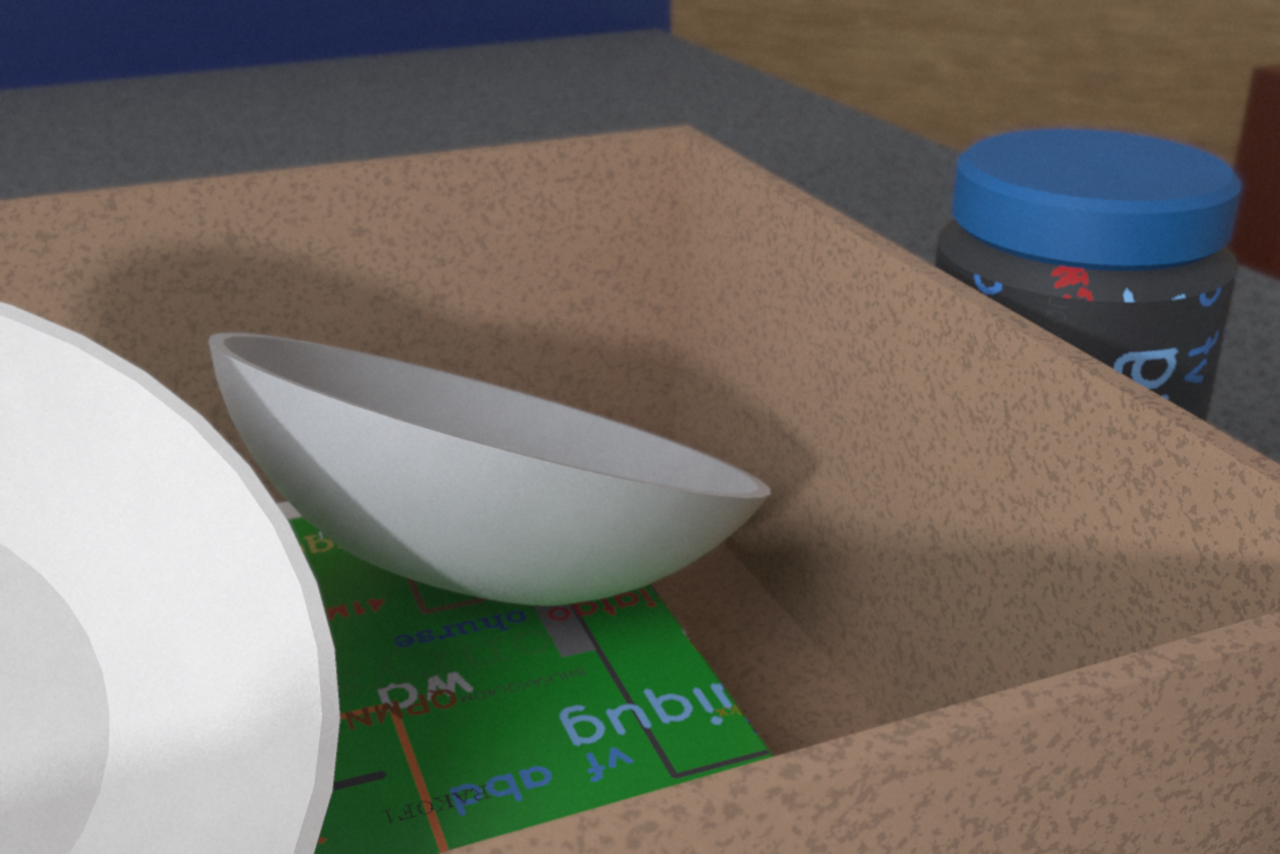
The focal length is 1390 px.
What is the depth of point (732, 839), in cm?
15.3
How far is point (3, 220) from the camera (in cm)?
33.7
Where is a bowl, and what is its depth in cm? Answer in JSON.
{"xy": [469, 486], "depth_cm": 25.9}
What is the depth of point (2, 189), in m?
0.748
